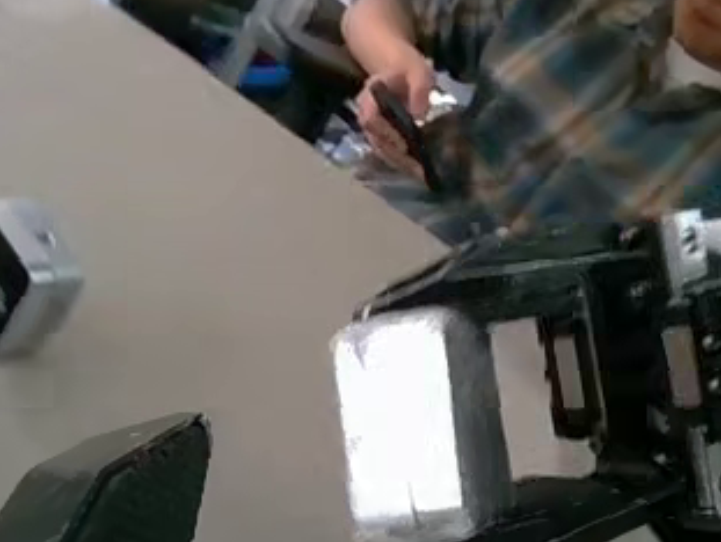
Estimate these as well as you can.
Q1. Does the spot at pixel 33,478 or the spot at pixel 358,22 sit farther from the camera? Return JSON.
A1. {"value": "spot at pixel 358,22"}

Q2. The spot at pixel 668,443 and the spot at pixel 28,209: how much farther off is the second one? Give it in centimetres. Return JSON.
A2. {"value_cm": 11.9}

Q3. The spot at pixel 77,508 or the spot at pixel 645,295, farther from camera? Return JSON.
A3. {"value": "spot at pixel 645,295"}

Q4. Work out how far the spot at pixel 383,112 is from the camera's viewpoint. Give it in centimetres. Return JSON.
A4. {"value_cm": 91.8}

